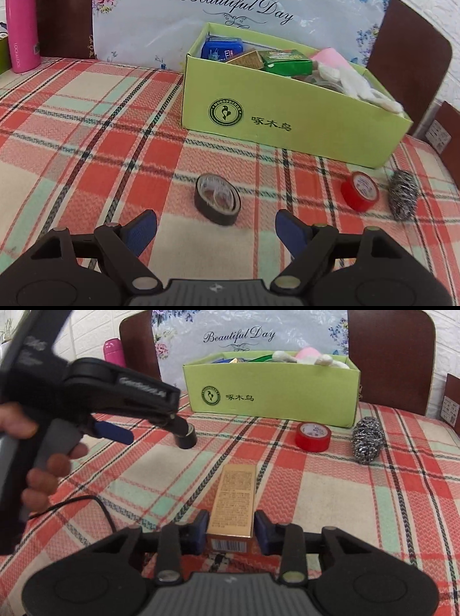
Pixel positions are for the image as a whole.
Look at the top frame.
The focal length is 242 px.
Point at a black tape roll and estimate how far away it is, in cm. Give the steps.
Pixel: (217, 202)
Edge pixels: (196, 181), (237, 216)
Apparent span = √((237 − 196)² + (216 − 181)²) = 54 px
True span ≈ 4.5 cm
Distance = focal length × true span ÷ apparent span = 242 × 4.5 ÷ 54 = 20.2 cm
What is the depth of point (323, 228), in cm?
9.6
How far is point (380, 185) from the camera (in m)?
0.27
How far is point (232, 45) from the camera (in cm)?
29.6
